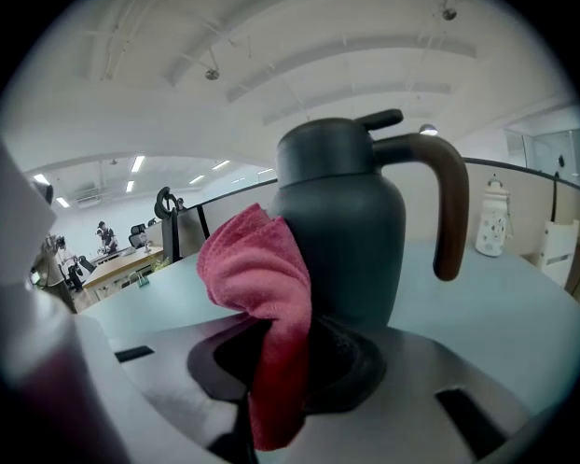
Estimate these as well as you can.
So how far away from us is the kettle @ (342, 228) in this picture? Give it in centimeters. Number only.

8.1

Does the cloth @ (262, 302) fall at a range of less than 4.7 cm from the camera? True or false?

False.

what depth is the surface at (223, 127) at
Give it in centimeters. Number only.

263.8

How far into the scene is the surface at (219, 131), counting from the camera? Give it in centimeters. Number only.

258.6

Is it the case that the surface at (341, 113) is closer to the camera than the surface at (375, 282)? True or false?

False.

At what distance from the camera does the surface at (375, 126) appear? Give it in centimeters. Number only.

8.8

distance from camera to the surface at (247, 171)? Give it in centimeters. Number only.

547.7

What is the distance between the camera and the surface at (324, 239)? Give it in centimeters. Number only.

8.6

